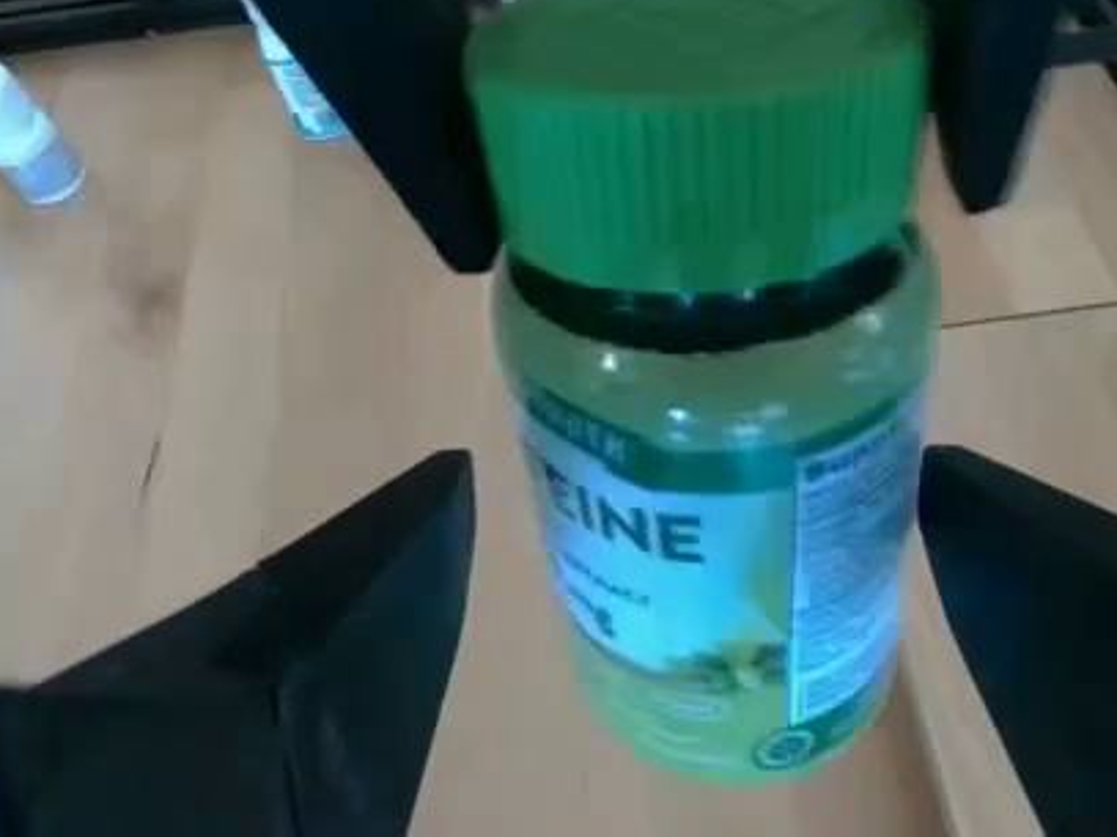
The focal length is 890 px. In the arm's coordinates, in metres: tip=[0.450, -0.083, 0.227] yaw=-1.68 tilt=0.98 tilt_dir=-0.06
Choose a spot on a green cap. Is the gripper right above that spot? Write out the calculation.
Green cap: pixel (703, 138)
Where the gripper would land: (716, 487)
Gap right in the image ≈ -0.001 m
Gap up in the image ≈ 0.004 m
Image right, in the arm's axes = (cos(yaw), sin(yaw)) = (cos(-1.68), sin(-1.68)) = (-0.109, -0.994)
Image up, in the arm's axes = (-sin(yaw), cos(yaw)) = (0.994, -0.109)
Move = gap right × image right + gap up × image up = -0.001 × (-0.109, -0.994) + 0.004 × (0.994, -0.109) = (0.004, 0.001) m
Target = tip + move = (0.450, -0.083) + (0.004, 0.001) = (0.454, -0.082) m
Length of the move = √(0.004² + 0.001²) = 0.004 m
Lined up (within 0.02 m)? 0.004 < 0.02, so yes
